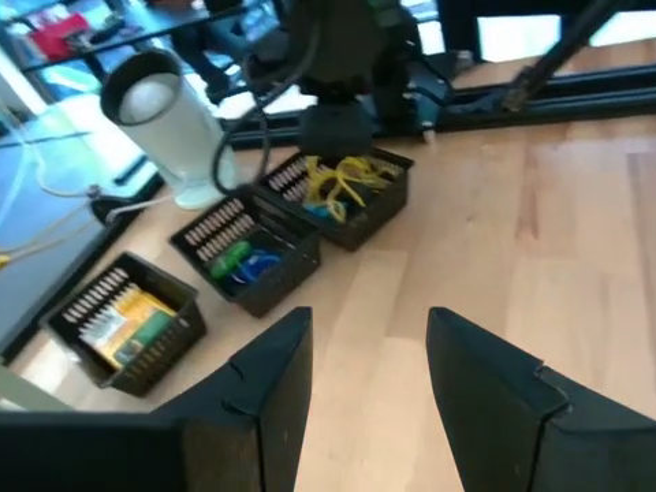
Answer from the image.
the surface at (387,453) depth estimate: 30.4 cm
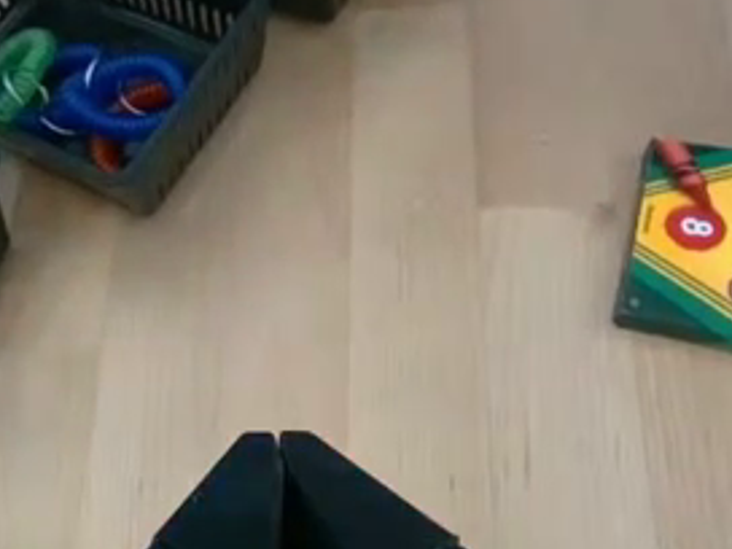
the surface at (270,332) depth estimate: 32.0 cm
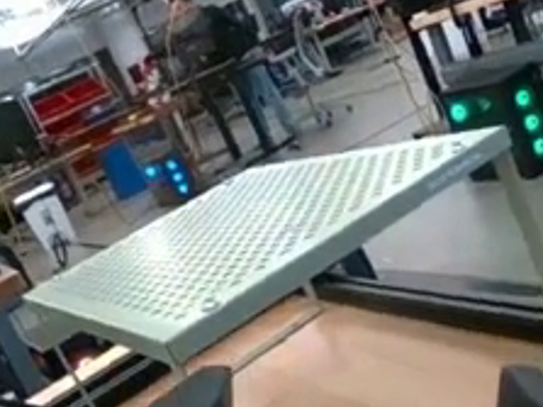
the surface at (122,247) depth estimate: 64.1 cm
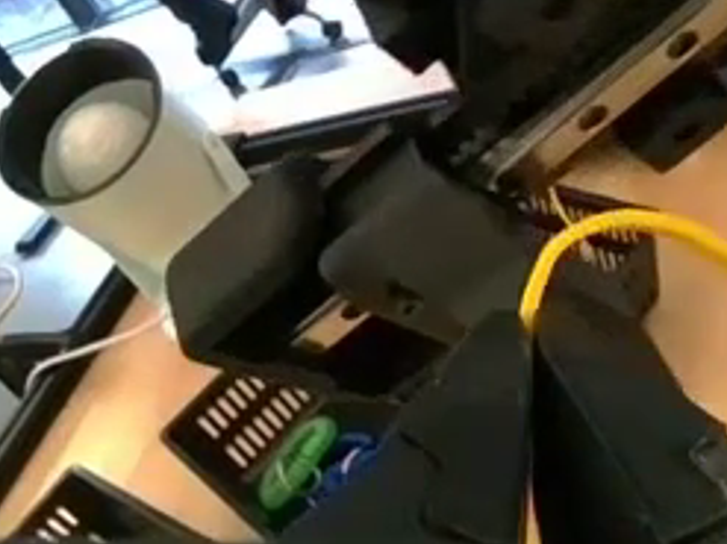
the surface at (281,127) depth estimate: 80.2 cm
